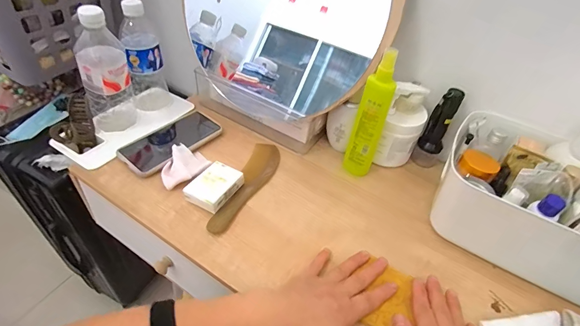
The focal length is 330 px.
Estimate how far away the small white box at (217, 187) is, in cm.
49.5
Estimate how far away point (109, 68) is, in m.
0.496
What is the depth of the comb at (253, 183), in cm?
52.1
